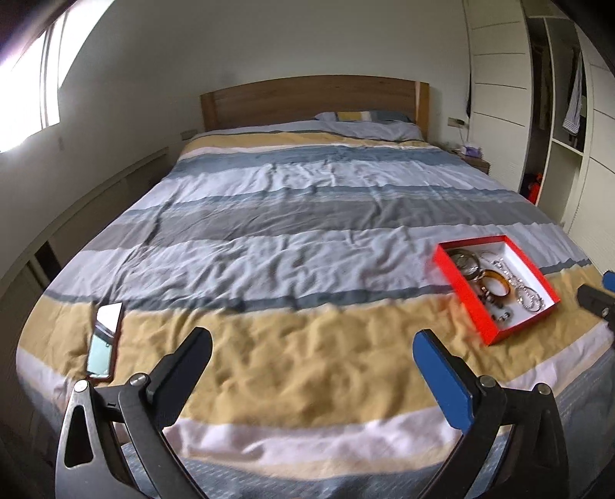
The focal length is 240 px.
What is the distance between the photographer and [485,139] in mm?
1427

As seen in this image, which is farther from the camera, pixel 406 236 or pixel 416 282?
pixel 406 236

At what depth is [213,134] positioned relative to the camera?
4.474ft

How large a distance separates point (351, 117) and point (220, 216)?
4.758 ft

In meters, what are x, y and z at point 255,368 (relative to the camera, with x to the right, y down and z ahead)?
(-0.070, 0.129, 0.261)

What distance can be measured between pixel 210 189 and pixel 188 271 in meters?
0.47

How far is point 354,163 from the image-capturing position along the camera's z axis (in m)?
0.93

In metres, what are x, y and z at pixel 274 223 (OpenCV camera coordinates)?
(-0.087, -0.088, 0.536)

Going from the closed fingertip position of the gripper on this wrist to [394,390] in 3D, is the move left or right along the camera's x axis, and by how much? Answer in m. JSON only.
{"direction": "right", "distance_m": 0.092}

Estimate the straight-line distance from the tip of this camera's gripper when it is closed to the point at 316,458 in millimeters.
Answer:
153

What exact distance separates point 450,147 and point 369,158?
52.44 inches

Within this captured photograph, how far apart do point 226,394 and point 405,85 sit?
2.14m

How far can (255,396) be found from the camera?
23.1cm

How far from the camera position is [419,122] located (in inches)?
61.59

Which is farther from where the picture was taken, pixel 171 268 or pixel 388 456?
pixel 171 268

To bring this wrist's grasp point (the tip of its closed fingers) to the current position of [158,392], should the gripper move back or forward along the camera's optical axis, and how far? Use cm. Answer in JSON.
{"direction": "back", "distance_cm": 7.3}

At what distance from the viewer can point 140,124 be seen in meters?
1.27

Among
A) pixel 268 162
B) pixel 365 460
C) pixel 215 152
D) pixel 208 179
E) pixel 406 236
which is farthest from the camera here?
pixel 215 152

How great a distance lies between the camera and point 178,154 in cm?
177.6

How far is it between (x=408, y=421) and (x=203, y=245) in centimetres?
49.0

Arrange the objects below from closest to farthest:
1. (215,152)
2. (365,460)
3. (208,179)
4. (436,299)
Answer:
(365,460) → (436,299) → (208,179) → (215,152)

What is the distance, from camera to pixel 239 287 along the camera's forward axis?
1.237 feet

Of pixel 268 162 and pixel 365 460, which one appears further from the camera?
pixel 268 162

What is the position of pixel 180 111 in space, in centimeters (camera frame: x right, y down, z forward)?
(-114.6, -131.2, 151.6)

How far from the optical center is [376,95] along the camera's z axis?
1475 mm

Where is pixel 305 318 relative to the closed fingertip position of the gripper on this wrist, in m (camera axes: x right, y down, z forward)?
(-0.010, 0.046, 0.196)

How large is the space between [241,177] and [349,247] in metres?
0.60
